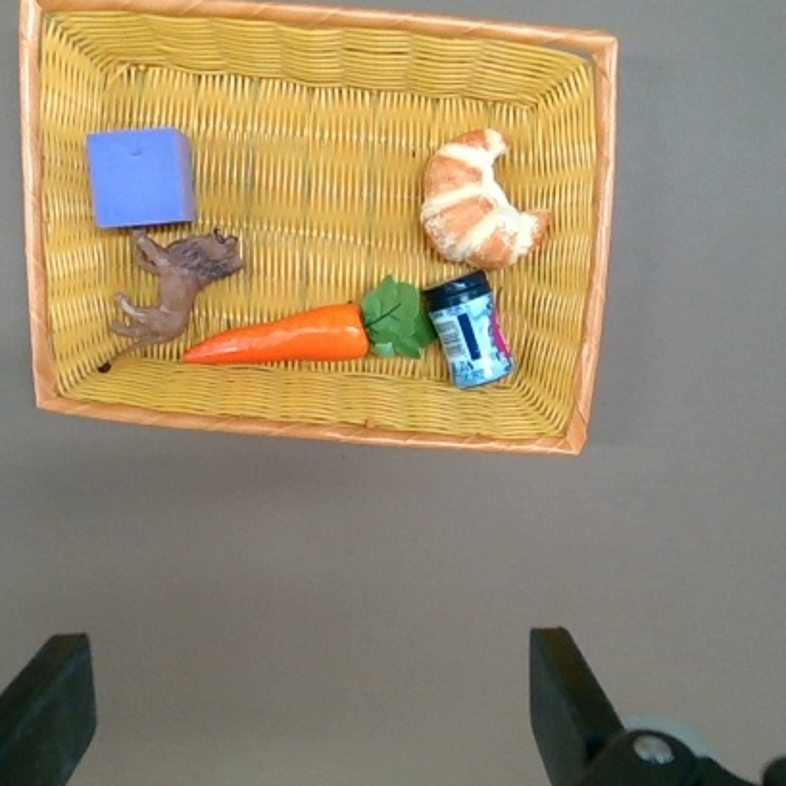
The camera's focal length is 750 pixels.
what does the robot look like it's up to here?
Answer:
it seems to be getting ready to pick something up from the basket or put something in it.
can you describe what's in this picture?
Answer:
a yellow woven basket with an orange-brown rim sits on a plain grey surface, holding a blue-purple block, a toy lion, a carrot with green leaves, a croissant and a small container with a black lid. the dark fingers of a gripper poke in at the bottom corners.
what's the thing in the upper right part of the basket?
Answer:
it's a croissant, possibly a toy one.
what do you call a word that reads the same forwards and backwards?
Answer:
it's called a palindrome, like "level".
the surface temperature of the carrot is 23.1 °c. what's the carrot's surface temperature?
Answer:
23.1 °c
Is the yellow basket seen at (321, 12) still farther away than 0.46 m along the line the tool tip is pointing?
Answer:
No.
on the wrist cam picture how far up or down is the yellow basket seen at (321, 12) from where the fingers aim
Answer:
0.250 m up.
